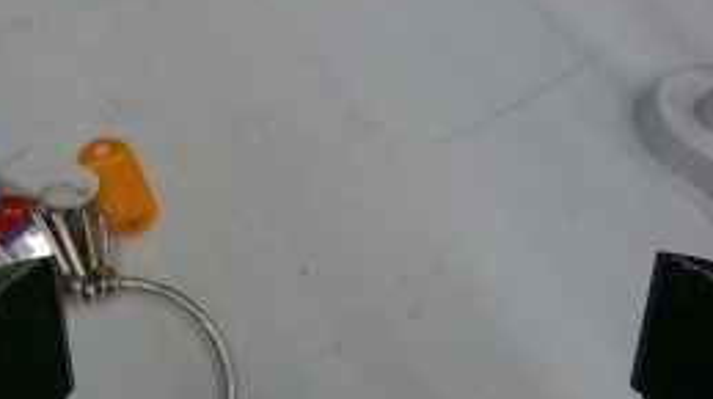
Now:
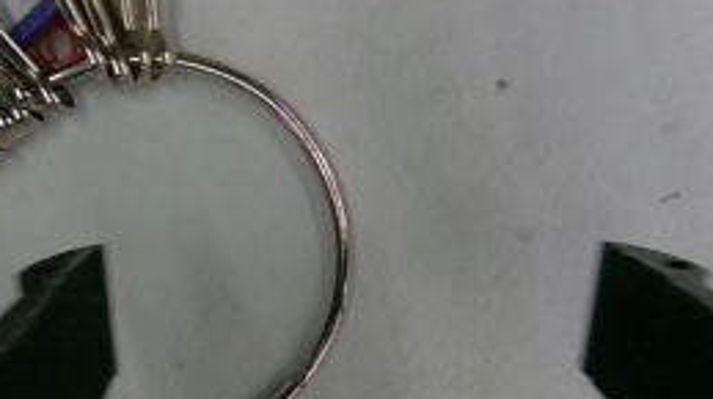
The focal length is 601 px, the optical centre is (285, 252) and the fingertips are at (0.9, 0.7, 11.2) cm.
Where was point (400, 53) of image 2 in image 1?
[245, 264]
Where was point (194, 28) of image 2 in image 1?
[130, 267]
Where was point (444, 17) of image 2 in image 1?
[265, 244]
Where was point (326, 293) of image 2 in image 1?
out of view
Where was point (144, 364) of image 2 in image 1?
out of view
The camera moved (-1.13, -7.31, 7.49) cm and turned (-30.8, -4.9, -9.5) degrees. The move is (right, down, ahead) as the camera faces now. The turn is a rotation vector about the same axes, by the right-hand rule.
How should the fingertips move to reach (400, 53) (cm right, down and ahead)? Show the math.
Match in image 1: (245, 264)
Lens distortion: small
Without the rotation = (245, 264) rotated by (30.8, 4.9, 9.5) degrees = (324, -92)
Shift in y = -92 - 53 = -145 px
Pixels from centre = -92 - 252 = -344 px
Depth = (focal length × move down - pixels from centre × move ahead) / shift = (601 × (-7.31) - (-344) × 7.49) / (-145) = (-4393.31 - (-2576.56)) / (-145) = -1816.75 / (-145) = 12.5 cm
Right of the camera = (x - centre x) × depth / focal length = (400 - 285) × 12.5 / 601 = 2.4 cm
Down from the camera = (y - centre y) × depth / focal length = (53 - 252) × 12.5 / 601 = -4.1 cm
From the fingertips = (right, down, depth) - fingertips = (2.4, -4.1, 12.5) - (0.9, 0.7, 11.2) = (1.5, -4.8, 1.3) cm
Is that point where the fingertips would close? no
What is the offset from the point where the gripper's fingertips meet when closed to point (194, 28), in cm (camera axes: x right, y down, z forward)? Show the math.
Match in image 1: (130, 267)
Lens distortion: small
Without the rotation = (130, 267) rotated by (30.8, 4.9, 9.5) degrees = (194, -109)
Shift in y = -109 - 28 = -137 px
Pixels from centre = -109 - 252 = -361 px
Depth = (focal length × move down - pixels from centre × move ahead) / shift = (601 × (-7.31) - (-361) × 7.49) / (-137) = (-4393.31 - (-2703.89)) / (-137) = -1689.42 / (-137) = 12.3 cm
Right of the camera = (x - centre x) × depth / focal length = (194 - 285) × 12.3 / 601 = -1.9 cm
Down from the camera = (y - centre y) × depth / focal length = (28 - 252) × 12.3 / 601 = -4.6 cm
From the fingertips = (right, down, depth) - fingertips = (-1.9, -4.6, 12.3) - (0.9, 0.7, 11.2) = (-2.8, -5.3, 1.1) cm
Is that point where the fingertips would close? no
